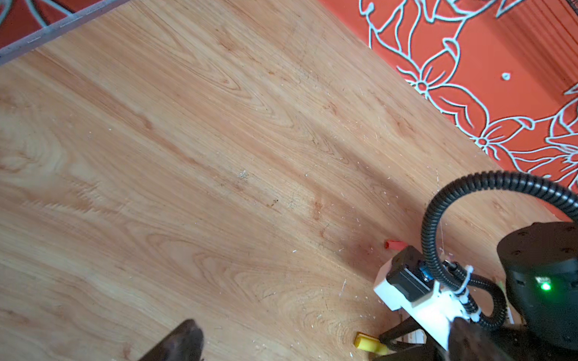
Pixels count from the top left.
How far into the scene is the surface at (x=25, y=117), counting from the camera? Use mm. Approx. 252 mm
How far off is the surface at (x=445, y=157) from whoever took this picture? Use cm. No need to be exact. Approx. 52 cm
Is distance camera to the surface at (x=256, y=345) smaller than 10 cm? No
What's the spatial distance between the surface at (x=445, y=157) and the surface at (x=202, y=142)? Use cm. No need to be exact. Approx. 49 cm
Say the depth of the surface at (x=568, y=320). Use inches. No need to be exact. Approx. 5 in
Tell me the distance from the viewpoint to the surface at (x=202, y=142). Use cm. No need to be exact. Approx. 31 cm
